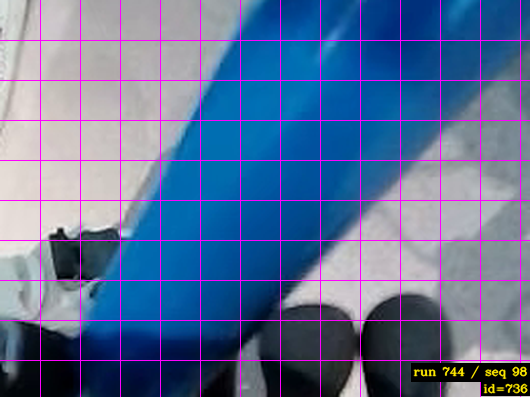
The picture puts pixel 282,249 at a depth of 9.9 cm.
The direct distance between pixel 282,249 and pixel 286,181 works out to 1.1 cm.
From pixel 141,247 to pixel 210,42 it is 53.1 cm.
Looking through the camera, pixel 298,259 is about 9.9 cm away.
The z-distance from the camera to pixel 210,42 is 61.8 cm.
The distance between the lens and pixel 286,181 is 9.5 cm.
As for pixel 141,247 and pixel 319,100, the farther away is pixel 141,247.
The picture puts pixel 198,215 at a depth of 10.2 cm.
